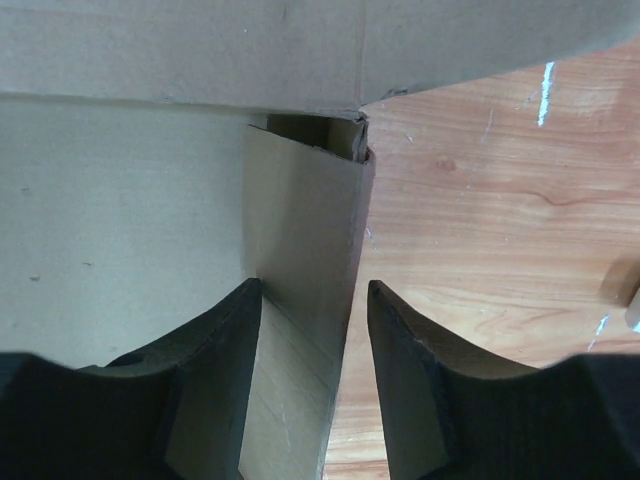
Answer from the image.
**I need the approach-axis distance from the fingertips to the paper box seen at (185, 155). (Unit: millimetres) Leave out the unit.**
38

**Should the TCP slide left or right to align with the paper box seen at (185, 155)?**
left

